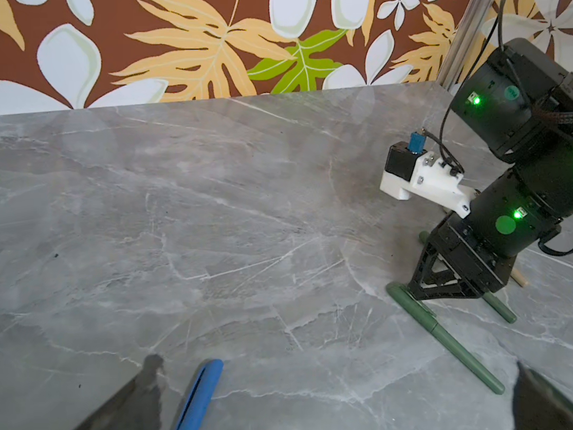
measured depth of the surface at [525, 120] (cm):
24
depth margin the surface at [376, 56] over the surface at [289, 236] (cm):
25
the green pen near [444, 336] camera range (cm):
36
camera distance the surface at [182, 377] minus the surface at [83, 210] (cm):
-9
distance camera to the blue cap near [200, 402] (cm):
29
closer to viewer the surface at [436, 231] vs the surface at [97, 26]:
surface at [436, 231]
